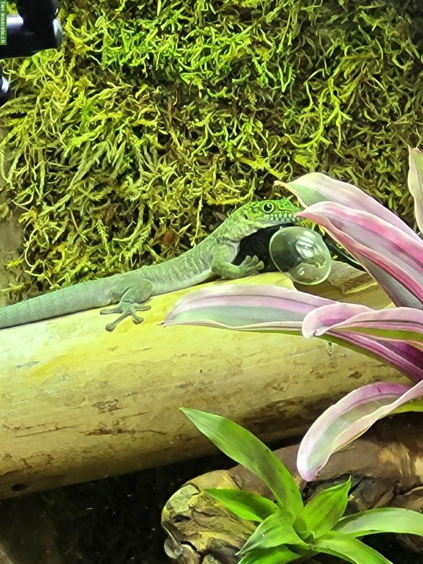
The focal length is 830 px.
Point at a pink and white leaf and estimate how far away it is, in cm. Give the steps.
Position in the image: (245, 308)
Opposite edges: (167, 313), (333, 302)
Size in the image = √((333 - 167)² + (313 - 302)²) = 166 px
Actual size ≈ 8.3 cm
Distance = focal length · actual size / size in the image = 830 · 8.3 / 166 = 41.5 cm
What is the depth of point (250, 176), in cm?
62.1
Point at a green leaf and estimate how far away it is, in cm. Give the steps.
Position in the image: (250, 456)
Opposite edges: (181, 408), (302, 505)
Size in the image = √((302 - 181)² + (505 - 408)²) = 155 px
Actual size ≈ 7.9 cm
Distance = focal length · actual size / size in the image = 830 · 7.9 / 155 = 42.3 cm
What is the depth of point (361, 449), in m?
0.461
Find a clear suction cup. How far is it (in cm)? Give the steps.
Position in the image: (301, 254)
Opposite edges: (274, 234), (327, 276)
Size in the image = √((327 - 274)² + (276 - 234)²) = 68 px
Actual size ≈ 4.3 cm
Distance = focal length · actual size / size in the image = 830 · 4.3 / 68 = 52.5 cm
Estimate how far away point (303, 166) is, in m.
0.617
